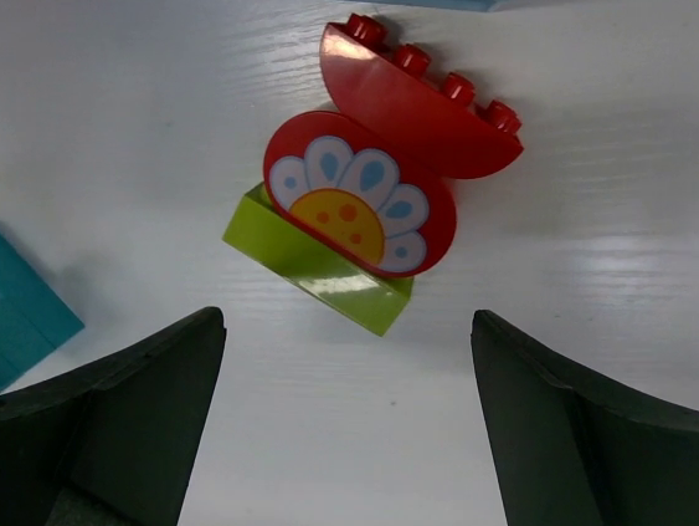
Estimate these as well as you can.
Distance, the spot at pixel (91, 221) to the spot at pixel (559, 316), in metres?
The spot at pixel (559, 316) lies at a distance from the spot at pixel (91, 221) of about 0.195 metres.
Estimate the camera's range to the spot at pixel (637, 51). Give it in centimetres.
The estimated depth of the spot at pixel (637, 51) from the camera is 14.2 centimetres.
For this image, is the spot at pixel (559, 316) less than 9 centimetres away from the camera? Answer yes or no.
No.
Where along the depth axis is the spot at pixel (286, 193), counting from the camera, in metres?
The spot at pixel (286, 193) appears at a camera distance of 0.151 metres.
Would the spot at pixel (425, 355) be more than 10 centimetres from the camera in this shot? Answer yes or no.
Yes.
